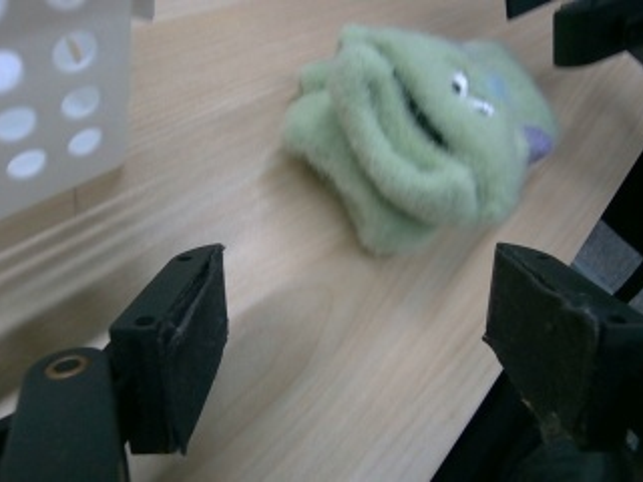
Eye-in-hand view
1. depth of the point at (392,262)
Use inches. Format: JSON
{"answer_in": 6.3}
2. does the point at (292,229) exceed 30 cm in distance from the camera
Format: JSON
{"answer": false}
